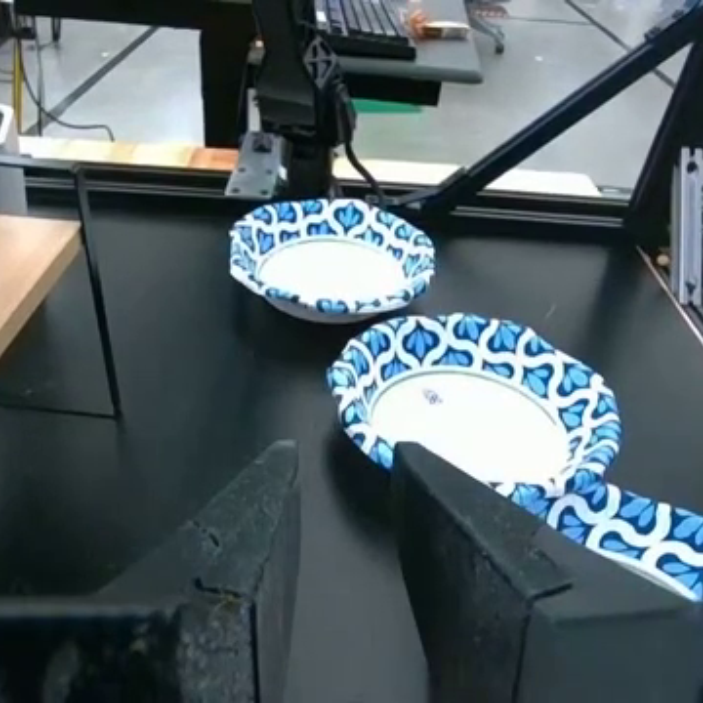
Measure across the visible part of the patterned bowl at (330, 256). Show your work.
Actual span ≈ 17.5 cm
Opposite edges: (231, 261), (434, 261)
Span in pixels = 434 - 231 = 203 px
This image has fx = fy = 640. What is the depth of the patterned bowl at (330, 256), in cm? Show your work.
Distance = focal length × actual span / span in pixels = 640 × 17.5 / 203 = 55.2 cm
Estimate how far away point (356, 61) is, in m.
0.981
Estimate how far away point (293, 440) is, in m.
0.438
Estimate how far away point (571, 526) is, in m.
0.359
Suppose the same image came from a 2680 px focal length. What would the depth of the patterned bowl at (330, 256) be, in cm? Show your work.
Distance = focal length × actual span / span in pixels = 2680 × 17.5 / 203 = 231.0 cm
